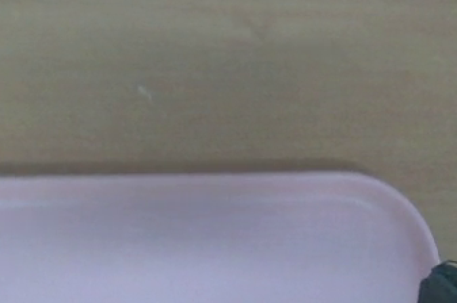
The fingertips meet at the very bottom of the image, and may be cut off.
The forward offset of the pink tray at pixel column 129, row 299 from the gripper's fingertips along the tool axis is 3.4 inches.
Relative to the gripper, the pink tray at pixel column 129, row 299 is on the left.
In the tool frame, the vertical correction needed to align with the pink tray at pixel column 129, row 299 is 3.6 inches down.
